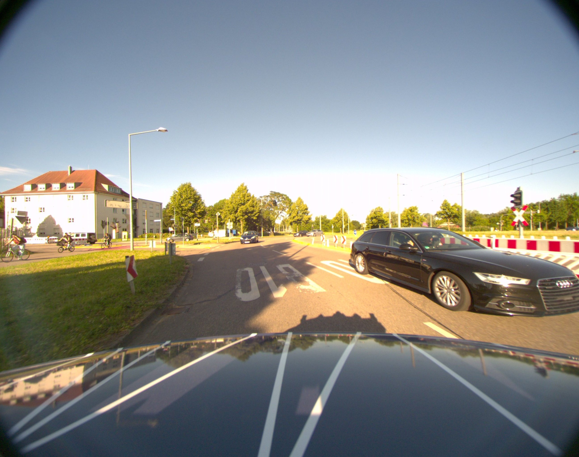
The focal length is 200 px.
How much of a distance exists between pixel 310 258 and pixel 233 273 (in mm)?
4158

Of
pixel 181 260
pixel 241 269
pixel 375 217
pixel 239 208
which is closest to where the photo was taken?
pixel 241 269

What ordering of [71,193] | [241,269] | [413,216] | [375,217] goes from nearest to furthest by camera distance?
[241,269] < [71,193] < [413,216] < [375,217]

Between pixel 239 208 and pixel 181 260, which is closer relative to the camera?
pixel 181 260

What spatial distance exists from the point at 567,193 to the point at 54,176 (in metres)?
166

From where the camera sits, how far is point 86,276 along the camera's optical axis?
7.30 metres

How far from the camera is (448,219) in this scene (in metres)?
63.5

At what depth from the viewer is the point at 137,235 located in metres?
61.9

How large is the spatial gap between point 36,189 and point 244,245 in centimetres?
6640

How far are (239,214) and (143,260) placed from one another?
32540mm

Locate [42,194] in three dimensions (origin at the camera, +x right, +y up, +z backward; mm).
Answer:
(-60881, 8881, -49945)

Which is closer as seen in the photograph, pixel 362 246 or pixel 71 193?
pixel 362 246

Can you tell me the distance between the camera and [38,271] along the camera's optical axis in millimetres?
8689

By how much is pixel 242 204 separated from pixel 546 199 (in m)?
96.7

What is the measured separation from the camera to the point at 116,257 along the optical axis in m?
12.5

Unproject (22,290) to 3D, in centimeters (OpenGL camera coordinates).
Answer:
(-779, -173, -590)

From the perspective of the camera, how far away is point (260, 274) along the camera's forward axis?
24.8ft

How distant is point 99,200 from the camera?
4983 centimetres

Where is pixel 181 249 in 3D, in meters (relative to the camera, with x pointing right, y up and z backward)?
(-10.19, -1.78, -18.95)

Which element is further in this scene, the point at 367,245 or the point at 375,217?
the point at 375,217

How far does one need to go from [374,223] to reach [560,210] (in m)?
62.5

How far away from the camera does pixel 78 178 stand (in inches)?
2068

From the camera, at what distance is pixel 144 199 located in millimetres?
63896
